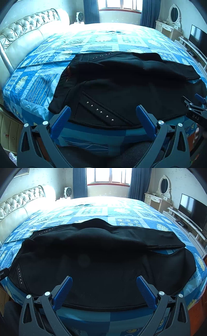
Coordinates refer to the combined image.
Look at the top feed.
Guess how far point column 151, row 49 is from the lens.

The camera is 43.2 cm from point column 151, row 49.

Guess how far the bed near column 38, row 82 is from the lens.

The camera is 27.8 cm from the bed near column 38, row 82.

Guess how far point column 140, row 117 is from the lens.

The camera is 9.3 cm from point column 140, row 117.

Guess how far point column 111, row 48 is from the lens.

The camera is 42.6 cm from point column 111, row 48.

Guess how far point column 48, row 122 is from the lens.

The camera is 6.3 cm from point column 48, row 122.

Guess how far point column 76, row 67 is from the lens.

The camera is 27.3 cm from point column 76, row 67.

